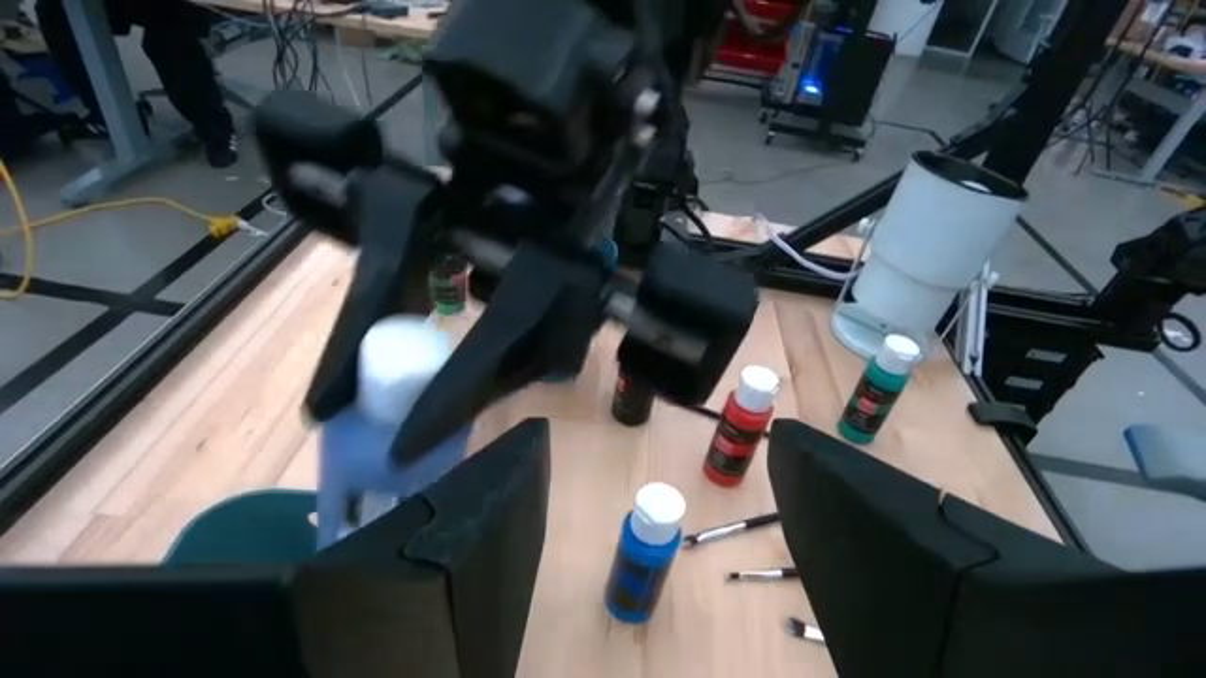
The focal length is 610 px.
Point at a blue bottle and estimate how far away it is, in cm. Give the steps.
Position in the image: (651, 533)
Opposite edges: (618, 544), (671, 561)
Span in the image = sqrt((671 - 618)**2 + (561 - 544)**2) = 56 px
True span ~ 3.1 cm
Depth = focal length * true span / span in the image = 610 * 3.1 / 56 = 33.8 cm
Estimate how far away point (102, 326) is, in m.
1.71
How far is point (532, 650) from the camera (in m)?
0.35
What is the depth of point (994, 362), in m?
0.74
